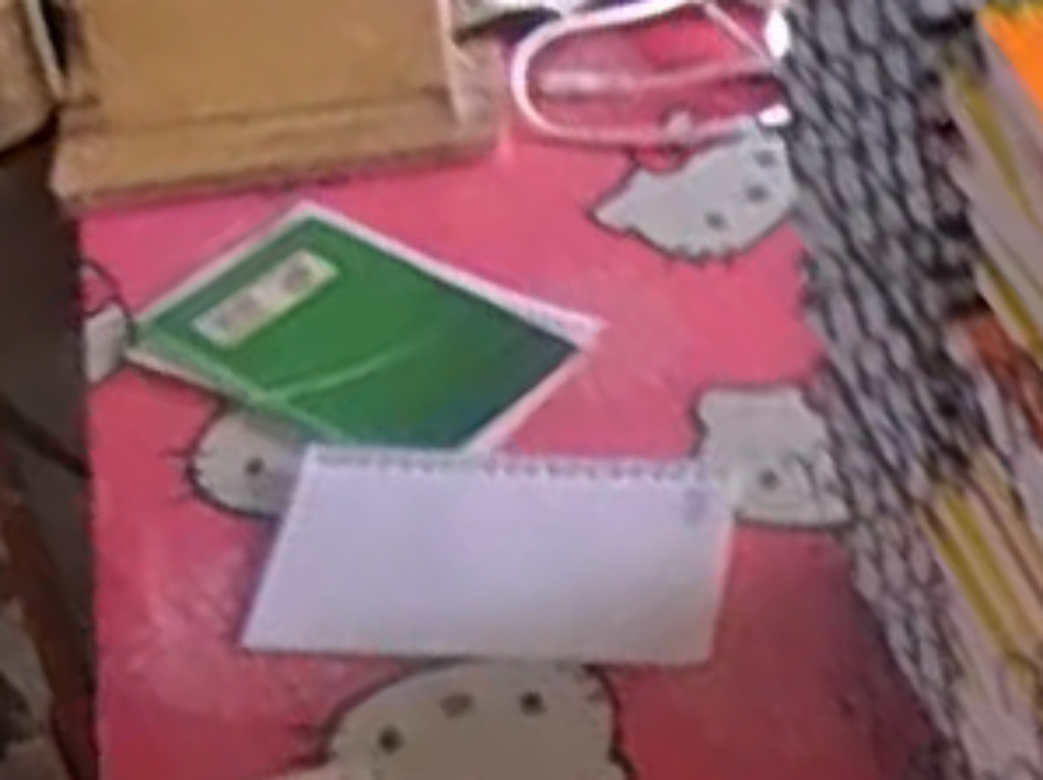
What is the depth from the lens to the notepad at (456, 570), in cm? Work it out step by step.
Edge pixels: (271, 548), (730, 567)
Actual size across the line of sight ≈ 13.1 cm
Size in pixels = √((730 - 271)² + (567 - 548)²) = 459 px
Focal length ≈ 2190 px
Distance = focal length × actual size / size in pixels = 2190 × 13.1 / 459 = 62.5 cm
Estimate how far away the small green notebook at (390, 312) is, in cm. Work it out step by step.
Edge pixels: (127, 356), (597, 324)
Actual size across the line of sight ≈ 15.1 cm
Size in pixels = √((597 - 127)² + (356 - 324)²) = 471 px
Distance = focal length × actual size / size in pixels = 2190 × 15.1 / 471 = 70.2 cm
